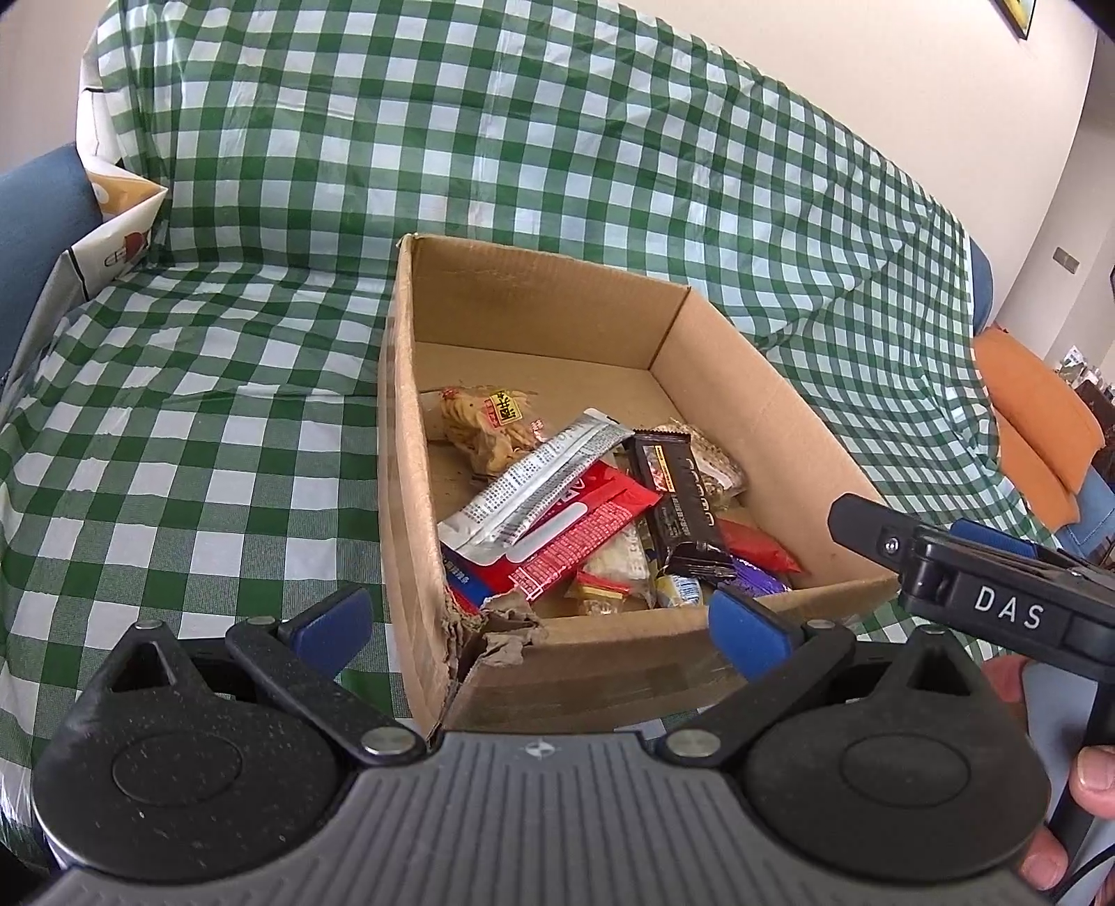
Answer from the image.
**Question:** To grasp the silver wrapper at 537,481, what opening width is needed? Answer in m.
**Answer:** 0.032 m

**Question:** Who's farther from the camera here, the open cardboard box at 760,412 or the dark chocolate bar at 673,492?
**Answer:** The open cardboard box

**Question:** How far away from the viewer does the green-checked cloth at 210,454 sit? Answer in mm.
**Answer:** 326 mm

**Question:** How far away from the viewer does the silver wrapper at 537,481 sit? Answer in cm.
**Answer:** 29.8 cm

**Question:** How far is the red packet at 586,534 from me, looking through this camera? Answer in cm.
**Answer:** 29.3 cm

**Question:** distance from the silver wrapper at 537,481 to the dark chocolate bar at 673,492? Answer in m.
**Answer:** 0.094 m

